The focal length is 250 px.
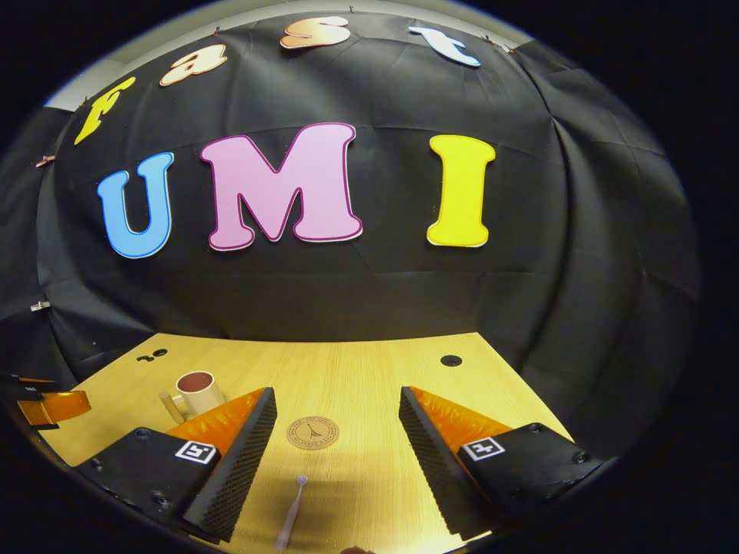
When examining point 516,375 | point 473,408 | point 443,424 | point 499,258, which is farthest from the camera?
point 499,258

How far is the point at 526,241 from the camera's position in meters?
0.586

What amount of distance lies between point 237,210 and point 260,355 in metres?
0.424

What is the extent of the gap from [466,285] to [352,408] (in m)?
0.441

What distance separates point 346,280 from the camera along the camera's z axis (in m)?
0.594

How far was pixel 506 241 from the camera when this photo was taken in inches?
23.10

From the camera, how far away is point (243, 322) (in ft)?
2.042

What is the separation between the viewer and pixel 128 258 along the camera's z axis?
0.480 meters

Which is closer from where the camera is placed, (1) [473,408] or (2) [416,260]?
(1) [473,408]

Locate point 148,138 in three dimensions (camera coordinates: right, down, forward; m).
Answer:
(-0.561, -0.442, 0.353)

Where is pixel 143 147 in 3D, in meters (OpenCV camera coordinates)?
(-0.578, -0.418, 0.359)

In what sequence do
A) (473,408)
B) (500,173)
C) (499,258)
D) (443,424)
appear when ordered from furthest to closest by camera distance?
(499,258)
(500,173)
(473,408)
(443,424)

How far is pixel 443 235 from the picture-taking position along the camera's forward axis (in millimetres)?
573

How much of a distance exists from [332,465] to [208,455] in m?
0.319

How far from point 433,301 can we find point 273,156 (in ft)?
1.821

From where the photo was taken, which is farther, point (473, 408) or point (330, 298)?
point (330, 298)

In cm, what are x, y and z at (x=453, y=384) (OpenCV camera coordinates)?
(18.7, 25.2, 46.2)

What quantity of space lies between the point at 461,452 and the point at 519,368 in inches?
31.27

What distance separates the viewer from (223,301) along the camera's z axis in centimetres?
58.7

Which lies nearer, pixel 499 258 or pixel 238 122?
pixel 238 122

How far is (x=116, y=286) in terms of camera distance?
0.502 metres

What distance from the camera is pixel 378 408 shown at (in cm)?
40.3

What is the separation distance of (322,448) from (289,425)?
84 millimetres
